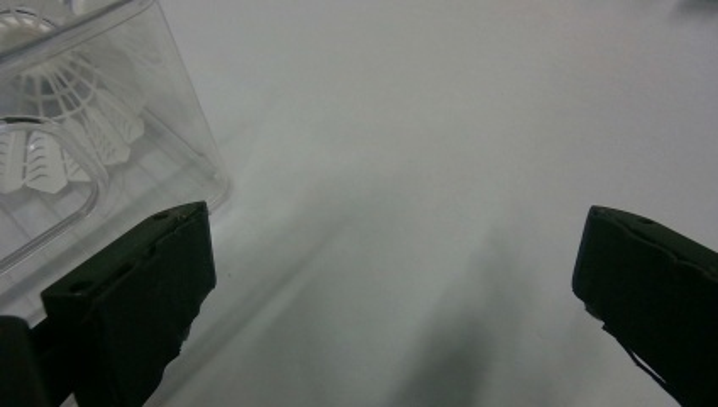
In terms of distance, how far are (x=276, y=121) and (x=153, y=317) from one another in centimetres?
11.2

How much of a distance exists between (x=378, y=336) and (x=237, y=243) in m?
0.06

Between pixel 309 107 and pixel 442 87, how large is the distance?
6.7 centimetres

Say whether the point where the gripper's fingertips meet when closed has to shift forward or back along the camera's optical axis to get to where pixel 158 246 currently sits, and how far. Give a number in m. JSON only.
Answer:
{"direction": "back", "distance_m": 0.045}

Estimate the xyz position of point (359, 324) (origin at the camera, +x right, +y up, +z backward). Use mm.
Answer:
(0, -40, -120)

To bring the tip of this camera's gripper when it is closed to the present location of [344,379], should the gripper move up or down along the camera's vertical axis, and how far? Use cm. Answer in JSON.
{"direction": "down", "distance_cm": 4.6}

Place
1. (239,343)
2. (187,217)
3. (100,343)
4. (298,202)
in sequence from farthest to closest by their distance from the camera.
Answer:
1. (298,202)
2. (239,343)
3. (187,217)
4. (100,343)

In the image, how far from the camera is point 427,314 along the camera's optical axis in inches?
4.87

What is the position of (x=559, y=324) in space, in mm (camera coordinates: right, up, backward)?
(68, -41, -125)

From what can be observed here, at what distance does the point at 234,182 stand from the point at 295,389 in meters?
0.08

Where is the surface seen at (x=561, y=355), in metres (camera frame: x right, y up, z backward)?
(0.066, -0.050, -0.120)

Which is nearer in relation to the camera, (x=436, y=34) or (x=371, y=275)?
(x=371, y=275)

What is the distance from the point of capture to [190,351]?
0.11 m

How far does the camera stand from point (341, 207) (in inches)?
5.61

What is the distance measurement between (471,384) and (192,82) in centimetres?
17.0

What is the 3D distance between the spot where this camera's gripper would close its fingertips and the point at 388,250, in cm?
2.3

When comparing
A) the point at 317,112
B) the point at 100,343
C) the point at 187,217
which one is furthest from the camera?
the point at 317,112

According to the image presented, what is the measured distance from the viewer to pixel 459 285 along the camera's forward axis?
5.10 inches

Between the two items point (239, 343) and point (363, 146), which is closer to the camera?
point (239, 343)

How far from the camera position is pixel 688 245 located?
6.7cm

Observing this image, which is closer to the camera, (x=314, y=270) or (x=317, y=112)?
(x=314, y=270)

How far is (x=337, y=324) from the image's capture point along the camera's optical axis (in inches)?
4.72

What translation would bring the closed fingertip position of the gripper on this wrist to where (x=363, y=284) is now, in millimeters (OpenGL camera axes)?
(-8, -20, -14)

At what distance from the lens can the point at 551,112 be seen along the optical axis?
17.8 cm

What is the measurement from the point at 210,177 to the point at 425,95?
10.5 cm

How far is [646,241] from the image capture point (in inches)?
2.75

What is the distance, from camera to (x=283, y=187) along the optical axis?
0.476 ft
